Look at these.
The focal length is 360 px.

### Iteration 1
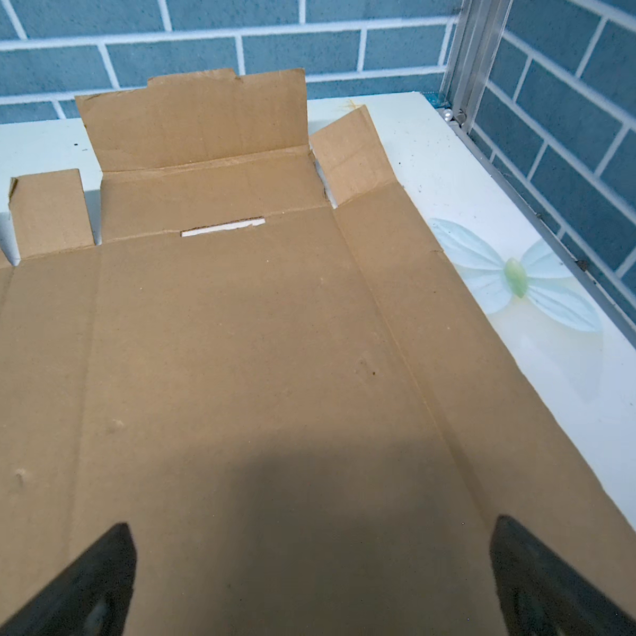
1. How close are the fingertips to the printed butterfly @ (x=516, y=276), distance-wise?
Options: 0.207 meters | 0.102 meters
0.207 meters

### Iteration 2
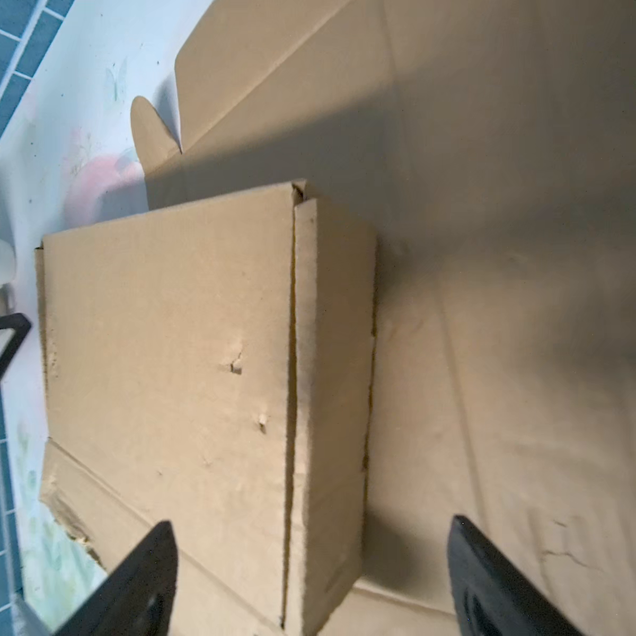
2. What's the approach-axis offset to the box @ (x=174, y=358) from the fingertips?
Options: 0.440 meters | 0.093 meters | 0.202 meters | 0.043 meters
0.093 meters
